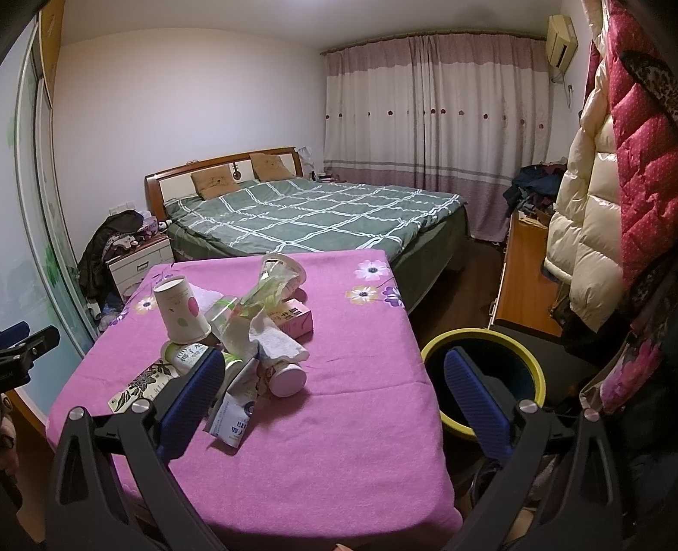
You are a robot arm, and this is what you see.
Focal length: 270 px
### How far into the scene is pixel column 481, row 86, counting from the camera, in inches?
The camera is 80.1 inches from pixel column 481, row 86.

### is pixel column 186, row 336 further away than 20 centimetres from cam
Yes

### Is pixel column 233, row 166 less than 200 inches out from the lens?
Yes

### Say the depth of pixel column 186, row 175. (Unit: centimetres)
Depth: 211.4 centimetres.

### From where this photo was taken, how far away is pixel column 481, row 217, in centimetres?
Somewhere near 263.6 centimetres.

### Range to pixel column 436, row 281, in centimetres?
Depth: 208.0 centimetres.

